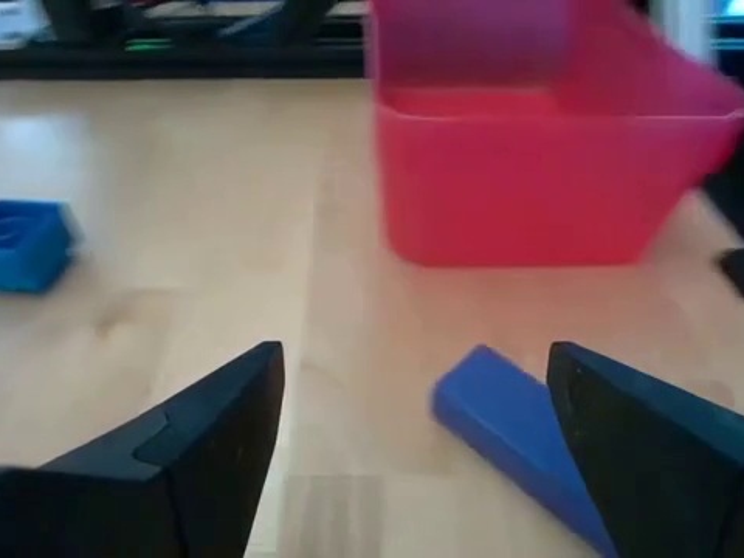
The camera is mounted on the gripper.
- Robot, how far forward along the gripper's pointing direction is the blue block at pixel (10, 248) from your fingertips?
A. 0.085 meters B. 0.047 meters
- A
